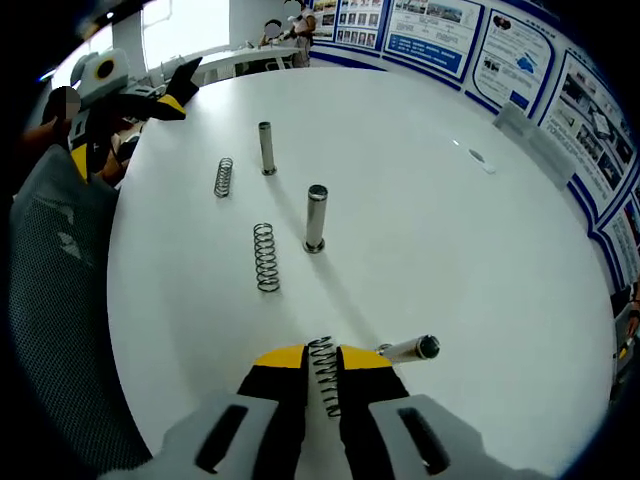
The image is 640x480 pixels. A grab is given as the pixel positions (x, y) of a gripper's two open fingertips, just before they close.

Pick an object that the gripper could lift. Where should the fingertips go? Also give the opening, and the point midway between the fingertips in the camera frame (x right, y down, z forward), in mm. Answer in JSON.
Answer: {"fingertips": [[291, 230], [336, 216]], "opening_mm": 33, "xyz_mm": [-6, -16, 143]}

